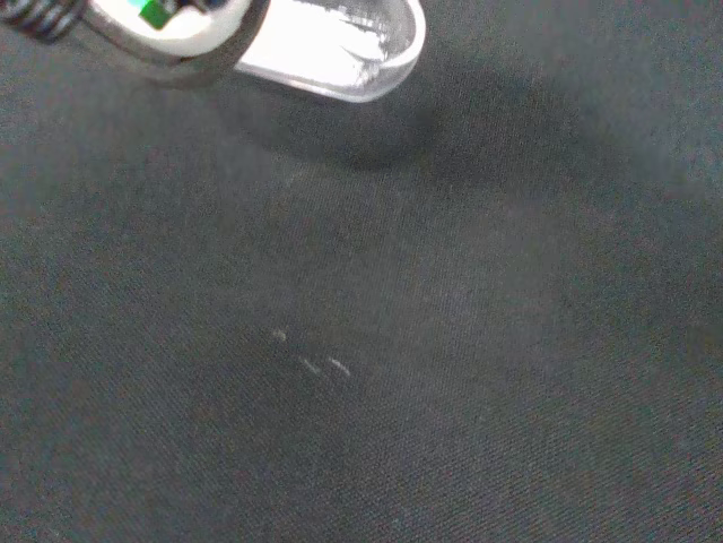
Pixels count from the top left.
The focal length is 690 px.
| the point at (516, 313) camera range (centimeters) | 16.3 |
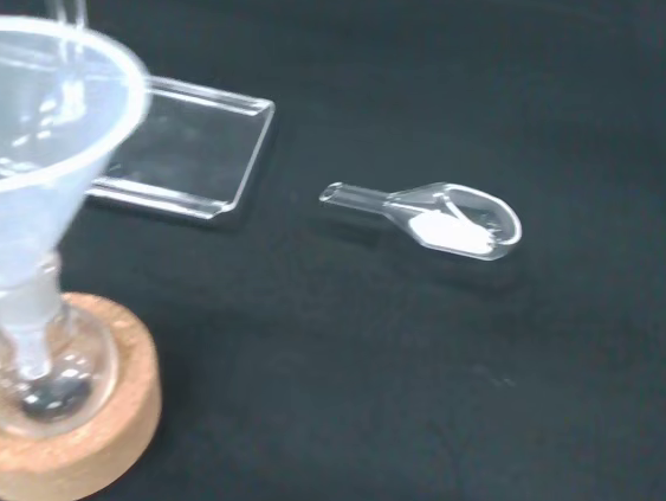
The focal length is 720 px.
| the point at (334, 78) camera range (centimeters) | 48.1 |
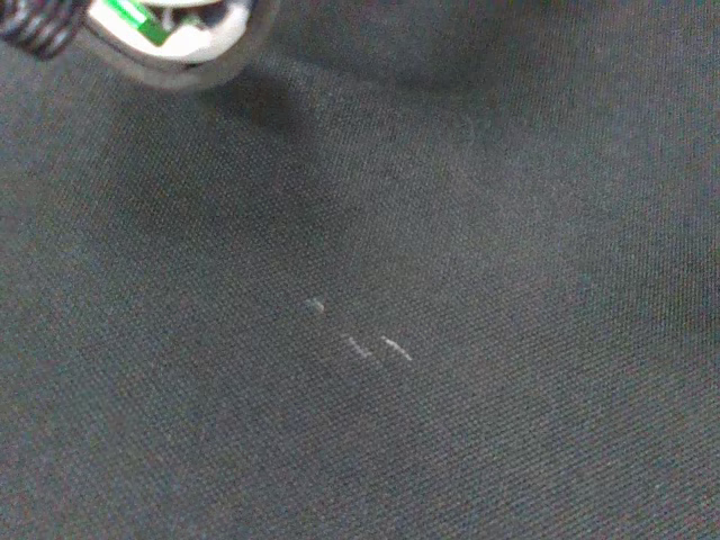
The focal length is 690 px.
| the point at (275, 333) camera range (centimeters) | 11.1 |
